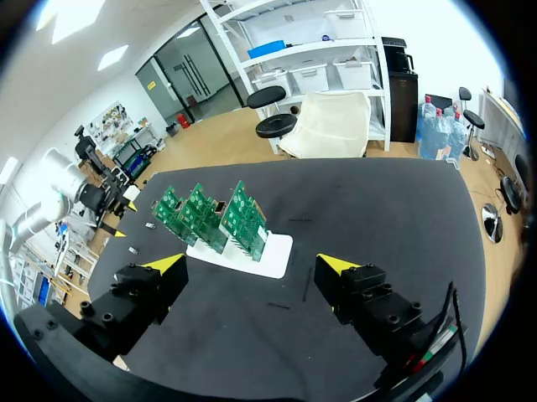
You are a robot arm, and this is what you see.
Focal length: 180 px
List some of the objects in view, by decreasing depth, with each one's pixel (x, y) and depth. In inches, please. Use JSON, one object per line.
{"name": "white storage shelf", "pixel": [296, 97], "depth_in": 47.7}
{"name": "white storage shelf", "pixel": [377, 132], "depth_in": 46.4}
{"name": "black round stool", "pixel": [276, 126], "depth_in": 45.4}
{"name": "white plastic bin", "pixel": [279, 77], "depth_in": 44.6}
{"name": "white plastic bin", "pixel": [309, 76], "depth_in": 42.0}
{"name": "beige chair", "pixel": [328, 126], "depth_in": 41.6}
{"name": "blue plastic bin", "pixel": [278, 45], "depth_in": 37.1}
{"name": "white plastic bin", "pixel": [354, 74], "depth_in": 35.9}
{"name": "green circuit board", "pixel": [166, 210], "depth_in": 11.0}
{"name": "green circuit board", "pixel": [200, 213], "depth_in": 10.1}
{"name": "green circuit board", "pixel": [243, 220], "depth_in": 8.8}

